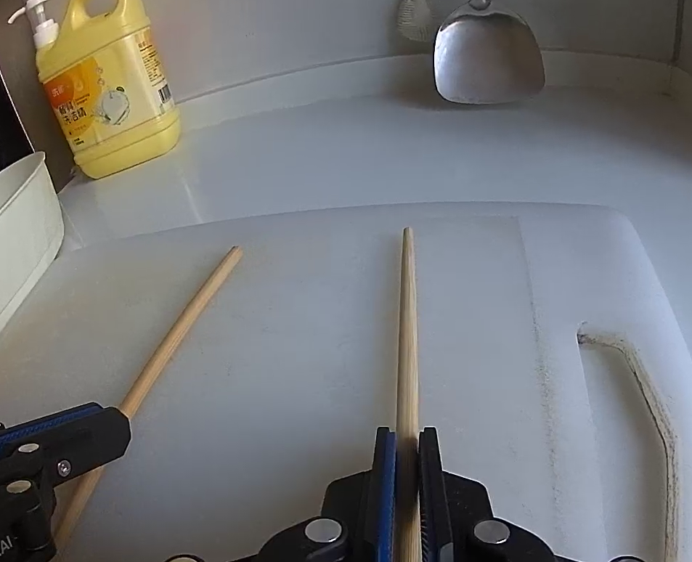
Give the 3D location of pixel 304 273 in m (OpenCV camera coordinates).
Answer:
(-0.019, -0.004, 0.205)

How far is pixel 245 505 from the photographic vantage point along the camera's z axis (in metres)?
0.12

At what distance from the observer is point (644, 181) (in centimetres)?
23.7

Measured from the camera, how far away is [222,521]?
0.12 meters

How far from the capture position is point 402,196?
0.26 metres

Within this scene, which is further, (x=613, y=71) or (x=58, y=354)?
(x=613, y=71)

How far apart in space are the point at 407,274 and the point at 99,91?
0.41 m

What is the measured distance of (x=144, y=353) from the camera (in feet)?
0.62

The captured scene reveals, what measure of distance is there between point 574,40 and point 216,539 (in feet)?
1.64

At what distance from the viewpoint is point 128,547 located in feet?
0.39

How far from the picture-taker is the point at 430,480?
0.09 m

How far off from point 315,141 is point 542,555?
0.35 m

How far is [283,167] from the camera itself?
332 millimetres

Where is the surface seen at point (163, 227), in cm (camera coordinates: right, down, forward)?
(-13.2, -4.1, 30.3)

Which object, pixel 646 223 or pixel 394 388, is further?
pixel 646 223

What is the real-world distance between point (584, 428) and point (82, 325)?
0.820ft

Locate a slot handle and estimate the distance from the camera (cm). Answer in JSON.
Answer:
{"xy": [647, 427], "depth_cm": 11.6}
